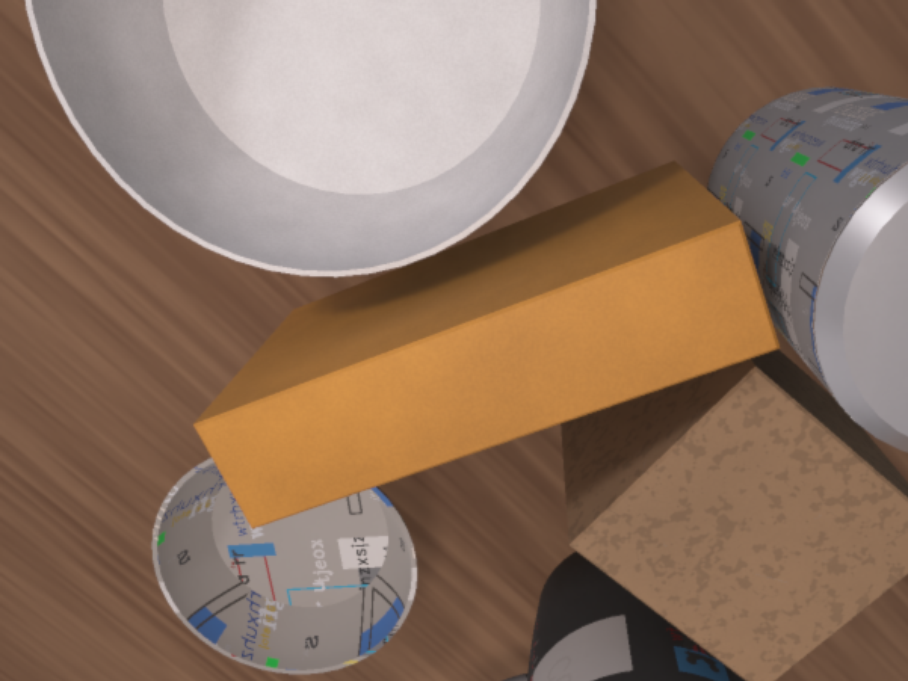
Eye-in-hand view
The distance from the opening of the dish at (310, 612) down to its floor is 0.8 in.
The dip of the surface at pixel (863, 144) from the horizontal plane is 90°.
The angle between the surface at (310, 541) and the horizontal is 0°.
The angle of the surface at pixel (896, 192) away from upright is 45°.
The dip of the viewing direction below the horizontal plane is 70°.
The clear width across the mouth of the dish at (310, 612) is 3.5 in.
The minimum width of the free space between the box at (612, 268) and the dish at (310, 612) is 0.4 in.
